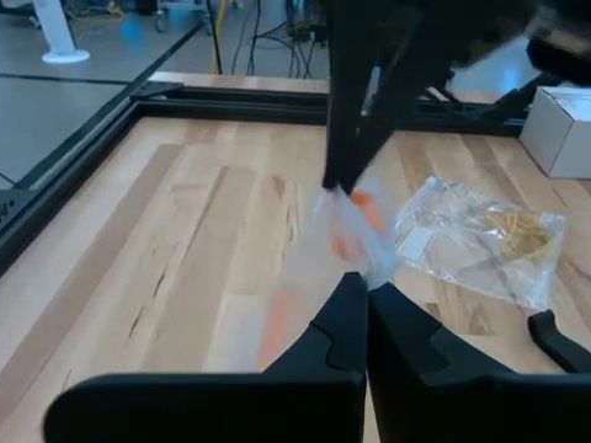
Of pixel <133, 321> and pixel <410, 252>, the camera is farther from pixel <410, 252>.
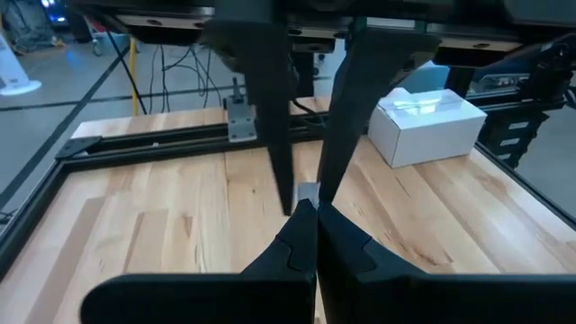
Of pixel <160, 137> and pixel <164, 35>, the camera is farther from pixel <160, 137>.
